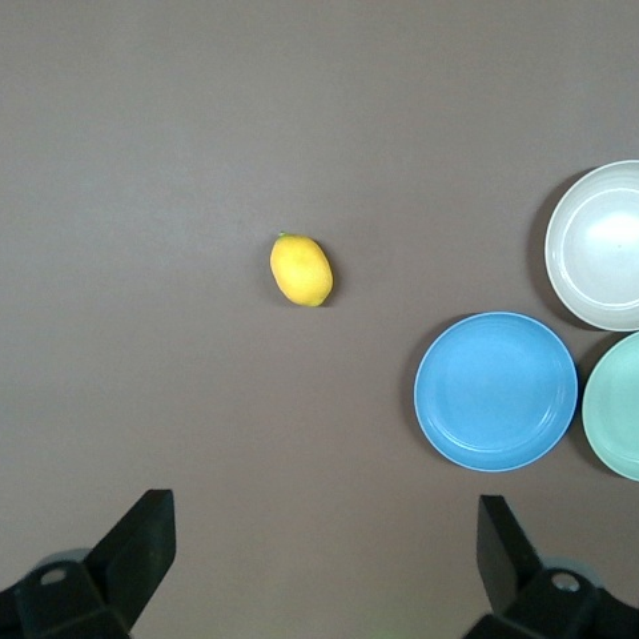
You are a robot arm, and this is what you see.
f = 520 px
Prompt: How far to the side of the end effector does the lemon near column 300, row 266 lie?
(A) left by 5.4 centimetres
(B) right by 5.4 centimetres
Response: (A)

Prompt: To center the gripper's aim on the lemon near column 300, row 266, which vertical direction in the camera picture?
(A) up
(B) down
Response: (A)

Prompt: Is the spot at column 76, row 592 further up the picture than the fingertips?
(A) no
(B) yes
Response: (A)

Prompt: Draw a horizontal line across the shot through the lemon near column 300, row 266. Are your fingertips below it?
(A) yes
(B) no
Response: (A)

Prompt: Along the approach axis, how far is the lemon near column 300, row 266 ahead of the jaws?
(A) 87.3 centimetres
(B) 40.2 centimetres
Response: (B)

